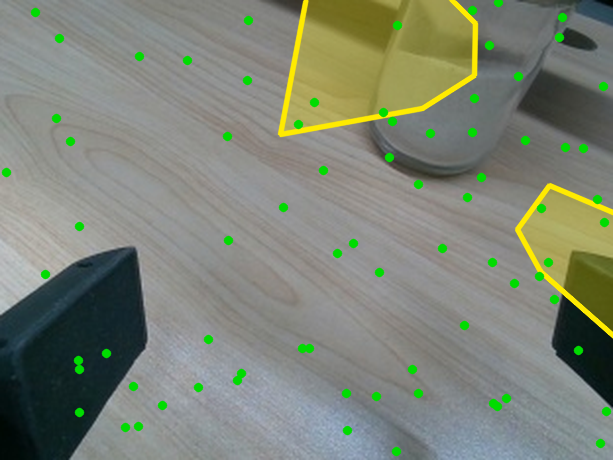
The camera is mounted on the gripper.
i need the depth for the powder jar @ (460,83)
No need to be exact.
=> About 121 millimetres.
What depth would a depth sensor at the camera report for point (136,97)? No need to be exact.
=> About 151 millimetres.
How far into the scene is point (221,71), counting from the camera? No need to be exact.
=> About 173 millimetres.
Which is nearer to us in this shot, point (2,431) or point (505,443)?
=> Point (2,431).
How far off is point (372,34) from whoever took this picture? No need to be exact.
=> About 221 millimetres.
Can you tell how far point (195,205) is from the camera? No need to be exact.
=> About 120 millimetres.
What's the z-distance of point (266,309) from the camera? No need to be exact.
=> About 102 millimetres.
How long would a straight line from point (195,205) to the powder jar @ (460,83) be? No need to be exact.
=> About 83 millimetres.
